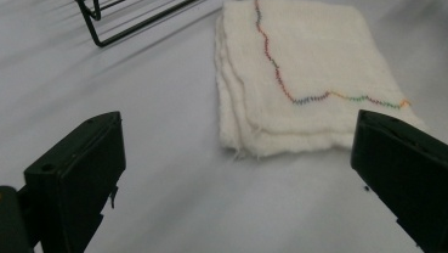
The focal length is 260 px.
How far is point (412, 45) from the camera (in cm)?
25.1
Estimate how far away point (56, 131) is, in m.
0.174
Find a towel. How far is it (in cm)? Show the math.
Position in the image: (304, 73)
Endpoints: (217, 80), (388, 70)
Size in the image = sqrt((388 - 217)^2 + (80 - 70)^2) = 171 px
Actual size: about 13.6 cm
Distance from the camera = focal length * actual size / size in the image = 260 * 13.6 / 171 = 20.7 cm
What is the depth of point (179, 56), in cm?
22.0
